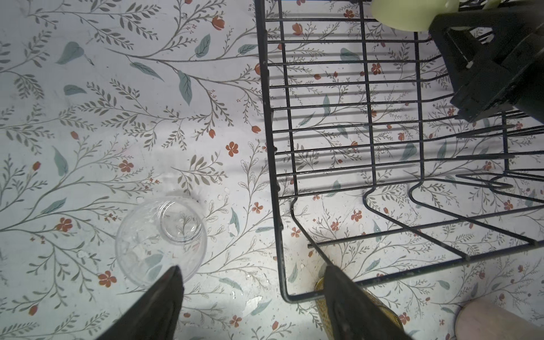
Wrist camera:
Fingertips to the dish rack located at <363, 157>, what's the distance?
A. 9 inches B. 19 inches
A. 9 inches
